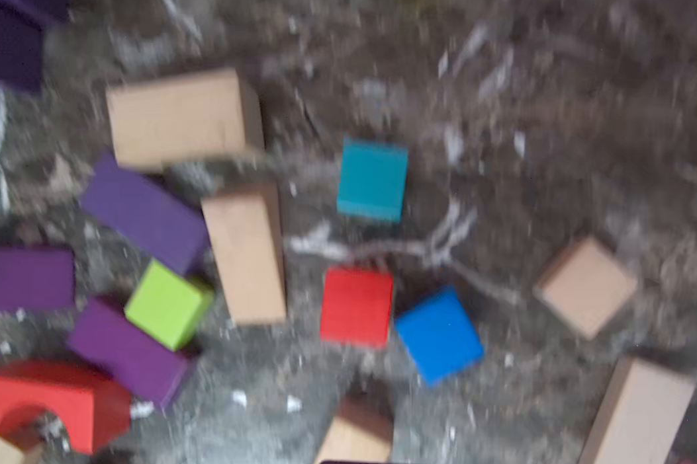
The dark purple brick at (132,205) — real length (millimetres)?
Approximately 63 millimetres
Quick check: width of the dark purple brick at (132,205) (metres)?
Approximately 0.029 metres
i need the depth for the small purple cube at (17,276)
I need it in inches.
Approximately 8.6 inches
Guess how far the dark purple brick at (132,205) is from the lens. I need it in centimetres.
Approximately 21.2 centimetres
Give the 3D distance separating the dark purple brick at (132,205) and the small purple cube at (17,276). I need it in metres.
Approximately 0.067 metres
